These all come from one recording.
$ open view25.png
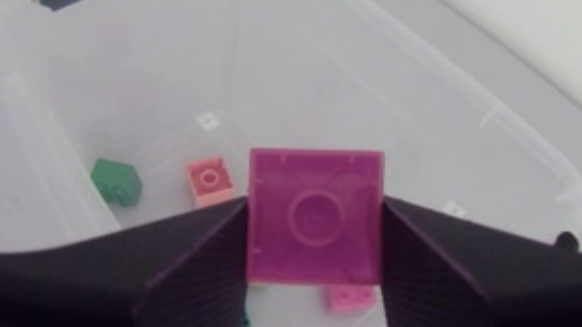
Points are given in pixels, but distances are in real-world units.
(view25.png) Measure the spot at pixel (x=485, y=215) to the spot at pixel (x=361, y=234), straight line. 15.9 cm
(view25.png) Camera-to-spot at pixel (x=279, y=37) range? 28.9 cm
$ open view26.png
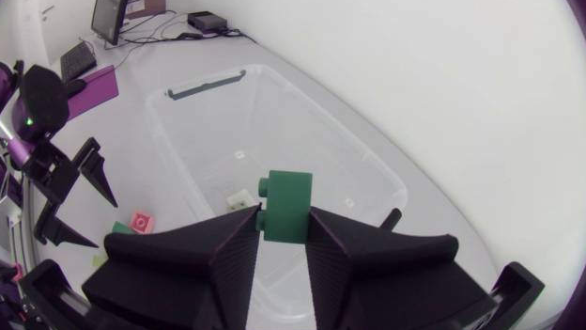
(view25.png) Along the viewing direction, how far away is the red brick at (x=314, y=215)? 9.8 cm
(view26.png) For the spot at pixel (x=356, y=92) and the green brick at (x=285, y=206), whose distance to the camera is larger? the spot at pixel (x=356, y=92)
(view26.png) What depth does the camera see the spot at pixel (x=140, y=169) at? 32.9 cm
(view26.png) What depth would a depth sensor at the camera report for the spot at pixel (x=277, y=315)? 11.9 cm
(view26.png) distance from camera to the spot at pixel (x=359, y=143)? 23.9 cm
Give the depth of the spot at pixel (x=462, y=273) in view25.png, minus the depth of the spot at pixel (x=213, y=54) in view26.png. -58.6 cm
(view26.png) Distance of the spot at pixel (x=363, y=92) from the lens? 56.2 cm
